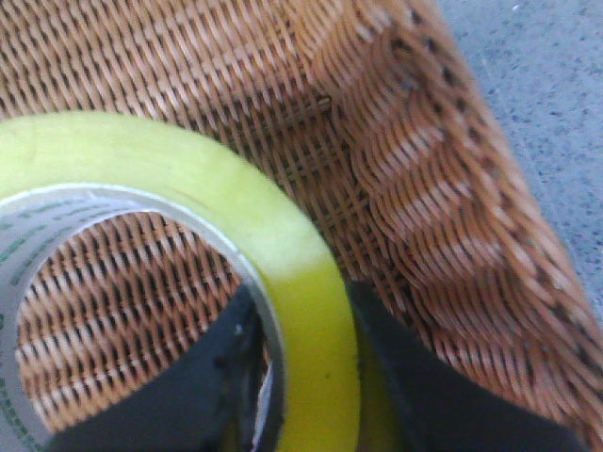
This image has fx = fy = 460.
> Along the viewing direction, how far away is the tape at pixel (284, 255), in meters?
Around 0.102 meters
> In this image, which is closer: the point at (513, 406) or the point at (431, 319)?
The point at (513, 406)
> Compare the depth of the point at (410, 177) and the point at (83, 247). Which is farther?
The point at (83, 247)
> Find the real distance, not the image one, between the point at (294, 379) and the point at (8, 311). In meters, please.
Around 0.093 meters
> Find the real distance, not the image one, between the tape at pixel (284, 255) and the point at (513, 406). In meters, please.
Around 0.054 meters
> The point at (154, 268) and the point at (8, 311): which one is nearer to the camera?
The point at (8, 311)
